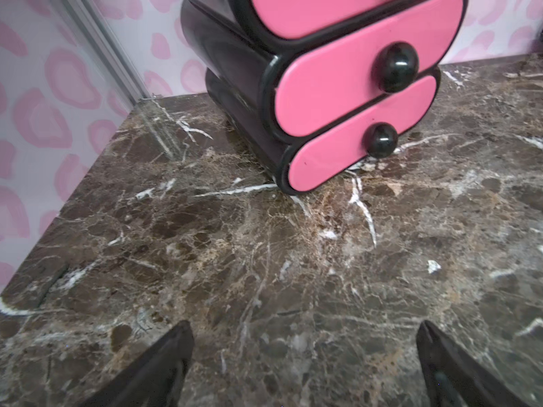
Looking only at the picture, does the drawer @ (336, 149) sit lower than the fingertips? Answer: no
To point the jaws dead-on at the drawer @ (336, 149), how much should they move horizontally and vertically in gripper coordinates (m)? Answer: 0.03 m right, 0.04 m up
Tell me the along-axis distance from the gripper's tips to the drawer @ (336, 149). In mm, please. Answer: 136 mm
